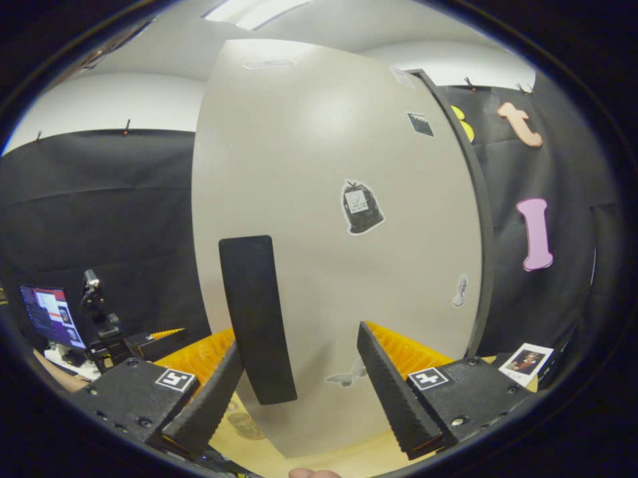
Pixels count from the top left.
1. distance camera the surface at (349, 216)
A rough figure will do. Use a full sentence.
In this image, the depth of the surface at (349, 216) is roughly 17 cm.
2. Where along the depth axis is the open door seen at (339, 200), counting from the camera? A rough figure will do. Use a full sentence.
The distance between the camera and the open door seen at (339, 200) comes out to 16 cm.
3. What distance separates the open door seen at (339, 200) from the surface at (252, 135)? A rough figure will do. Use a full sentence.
The 3D distance between the open door seen at (339, 200) and the surface at (252, 135) comes to 9 cm.
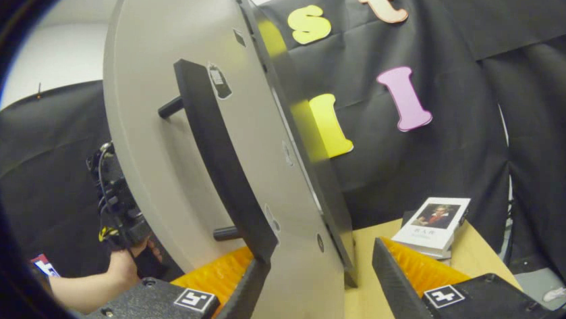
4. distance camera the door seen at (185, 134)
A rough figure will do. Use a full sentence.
In this image, the depth of the door seen at (185, 134) is roughly 15 cm.
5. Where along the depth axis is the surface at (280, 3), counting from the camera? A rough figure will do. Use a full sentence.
The distance between the camera and the surface at (280, 3) comes out to 89 cm.
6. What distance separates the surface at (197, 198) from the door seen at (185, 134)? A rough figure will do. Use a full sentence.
The 3D distance between the surface at (197, 198) and the door seen at (185, 134) comes to 5 cm.
